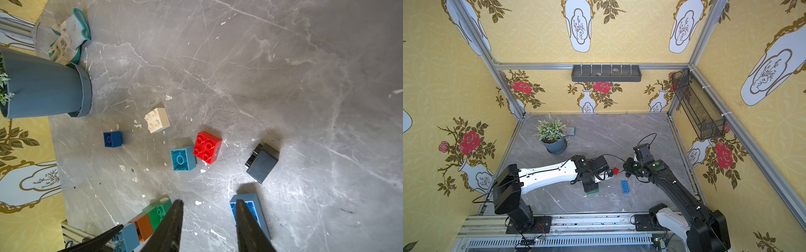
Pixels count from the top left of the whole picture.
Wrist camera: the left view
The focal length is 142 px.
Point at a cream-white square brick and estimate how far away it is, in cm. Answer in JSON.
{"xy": [157, 120], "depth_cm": 23.5}
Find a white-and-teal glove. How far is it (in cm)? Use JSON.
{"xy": [70, 37], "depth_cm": 35.7}
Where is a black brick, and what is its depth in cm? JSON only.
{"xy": [263, 162], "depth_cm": 15.0}
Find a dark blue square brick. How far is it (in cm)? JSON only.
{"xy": [113, 139], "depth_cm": 30.3}
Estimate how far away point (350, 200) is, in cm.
14.5
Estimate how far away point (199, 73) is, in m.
0.216
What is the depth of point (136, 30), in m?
0.275
